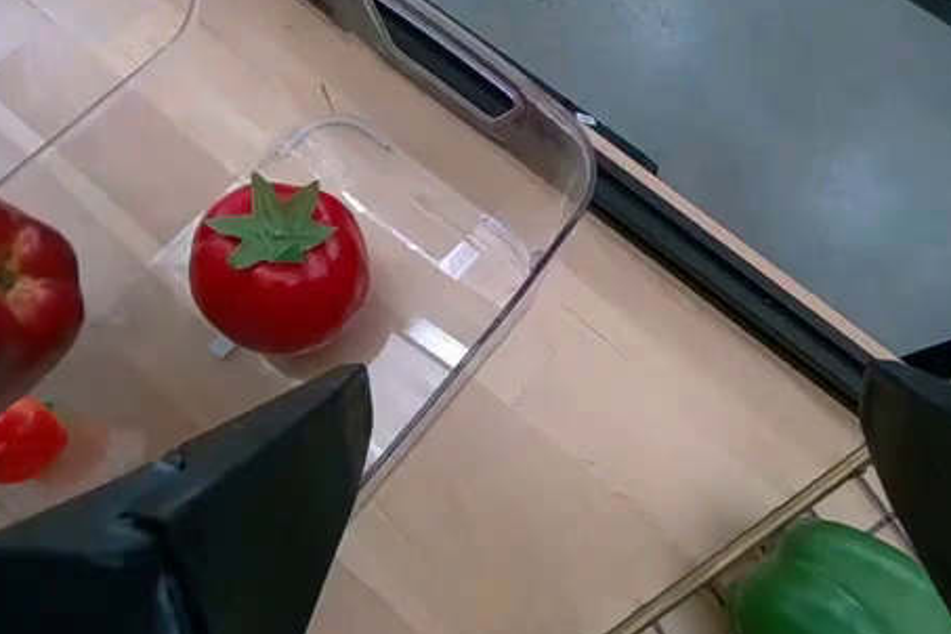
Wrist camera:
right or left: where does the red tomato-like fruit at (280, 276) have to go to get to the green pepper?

Right.

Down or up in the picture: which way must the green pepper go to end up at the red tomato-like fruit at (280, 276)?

Up.

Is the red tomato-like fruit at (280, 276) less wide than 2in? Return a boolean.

False

